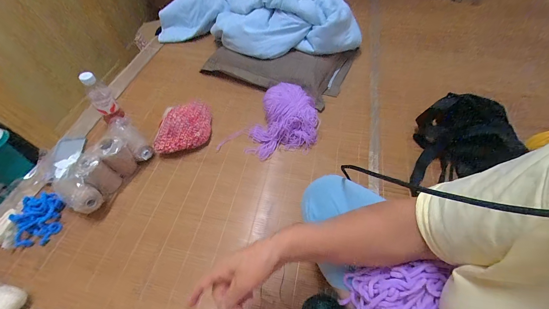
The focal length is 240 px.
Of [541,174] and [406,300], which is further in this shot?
[406,300]

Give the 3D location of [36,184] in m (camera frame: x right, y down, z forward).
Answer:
(-0.631, 0.079, 0.646)

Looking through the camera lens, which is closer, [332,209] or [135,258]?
[332,209]

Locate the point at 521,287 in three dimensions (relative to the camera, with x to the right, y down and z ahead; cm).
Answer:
(22.6, 12.1, 22.3)

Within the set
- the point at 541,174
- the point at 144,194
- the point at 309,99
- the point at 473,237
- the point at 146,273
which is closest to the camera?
the point at 541,174

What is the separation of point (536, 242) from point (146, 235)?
0.638 m

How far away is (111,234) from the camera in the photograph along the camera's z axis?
0.576 metres

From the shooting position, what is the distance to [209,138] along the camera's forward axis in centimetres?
70.9

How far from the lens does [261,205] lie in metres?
0.606

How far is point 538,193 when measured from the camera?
207mm

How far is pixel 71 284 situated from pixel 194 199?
0.295 m

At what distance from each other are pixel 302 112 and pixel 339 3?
16.68 inches

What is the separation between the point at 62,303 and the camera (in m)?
0.493

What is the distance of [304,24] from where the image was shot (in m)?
0.789

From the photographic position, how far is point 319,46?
0.816m

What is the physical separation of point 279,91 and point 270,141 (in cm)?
14.9

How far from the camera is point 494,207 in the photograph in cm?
20.3

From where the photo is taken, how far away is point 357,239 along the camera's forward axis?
13.22 inches

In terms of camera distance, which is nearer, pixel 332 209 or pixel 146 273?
pixel 332 209

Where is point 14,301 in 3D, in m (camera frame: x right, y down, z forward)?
(-0.499, 0.282, 0.467)

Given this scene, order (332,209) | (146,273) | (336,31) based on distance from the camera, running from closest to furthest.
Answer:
(332,209) < (146,273) < (336,31)

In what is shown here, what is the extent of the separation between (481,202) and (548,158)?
71 millimetres

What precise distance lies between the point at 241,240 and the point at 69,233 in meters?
0.419
